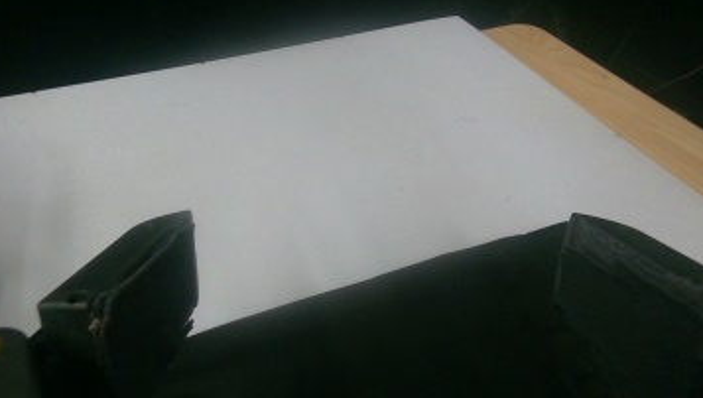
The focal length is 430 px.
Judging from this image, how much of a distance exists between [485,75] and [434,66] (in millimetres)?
42

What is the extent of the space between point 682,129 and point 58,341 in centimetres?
42.1

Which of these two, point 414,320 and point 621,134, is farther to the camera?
point 621,134

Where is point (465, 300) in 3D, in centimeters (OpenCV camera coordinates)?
(5.2, 4.7, 19.9)

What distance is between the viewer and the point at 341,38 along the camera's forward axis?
0.388m

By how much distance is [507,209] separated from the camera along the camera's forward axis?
25.0 cm

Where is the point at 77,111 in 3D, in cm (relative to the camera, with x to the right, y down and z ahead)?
(-19.8, -6.3, 30.0)

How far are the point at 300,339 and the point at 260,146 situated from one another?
141mm

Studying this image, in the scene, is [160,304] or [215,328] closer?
[160,304]

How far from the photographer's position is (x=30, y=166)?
0.849 ft

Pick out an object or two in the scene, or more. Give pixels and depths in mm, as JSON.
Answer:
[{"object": "black cloth", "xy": [388, 367], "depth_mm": 176}]

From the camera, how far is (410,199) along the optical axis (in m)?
0.252

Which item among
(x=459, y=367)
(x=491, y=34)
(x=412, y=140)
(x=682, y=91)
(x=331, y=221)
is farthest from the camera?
(x=682, y=91)

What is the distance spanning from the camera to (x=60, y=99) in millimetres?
310

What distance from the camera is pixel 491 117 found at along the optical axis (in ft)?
1.026

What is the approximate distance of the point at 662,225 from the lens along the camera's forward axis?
0.246 meters

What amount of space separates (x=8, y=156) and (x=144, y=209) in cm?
11.2

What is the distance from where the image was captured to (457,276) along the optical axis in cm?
20.7
